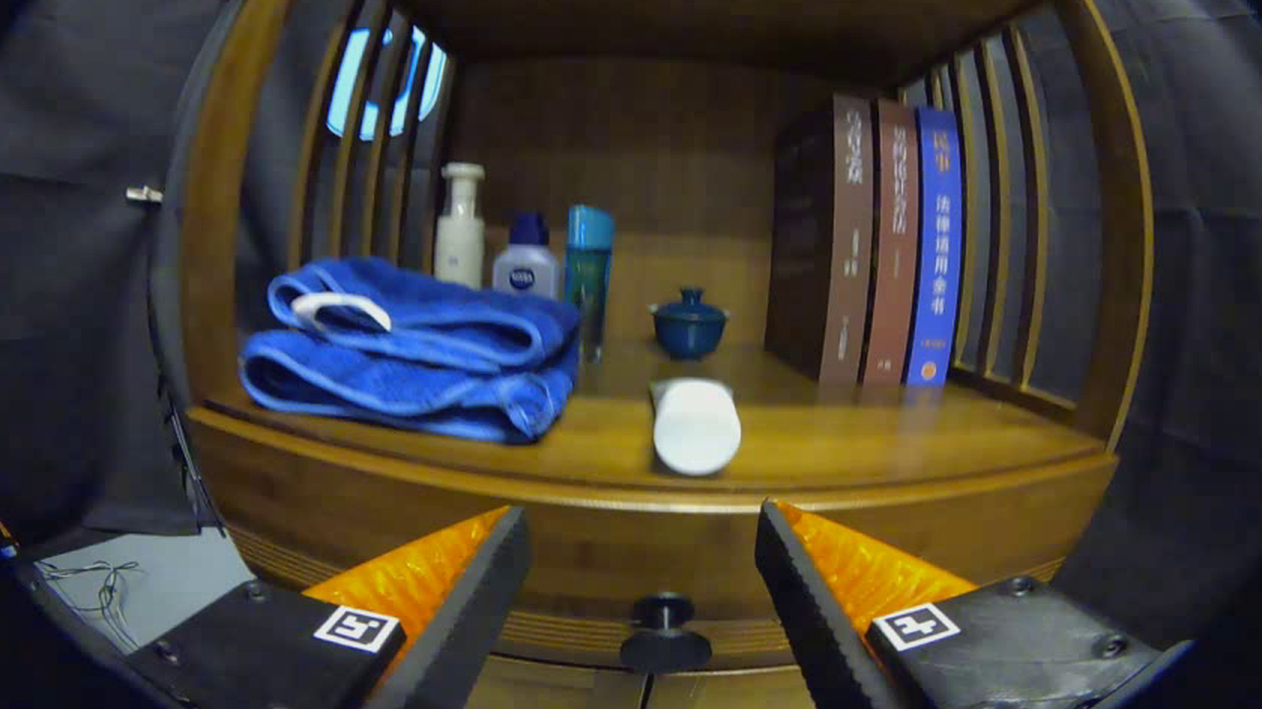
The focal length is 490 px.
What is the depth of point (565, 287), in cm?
39.6
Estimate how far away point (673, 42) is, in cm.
44.7
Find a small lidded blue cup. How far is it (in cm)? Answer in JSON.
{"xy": [688, 323], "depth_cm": 41.5}
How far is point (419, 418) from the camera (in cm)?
21.2
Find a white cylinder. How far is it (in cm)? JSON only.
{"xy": [696, 425], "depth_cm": 19.2}
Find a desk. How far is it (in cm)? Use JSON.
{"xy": [875, 434], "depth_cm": 24.7}
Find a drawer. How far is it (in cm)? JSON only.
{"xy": [634, 570], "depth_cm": 16.9}
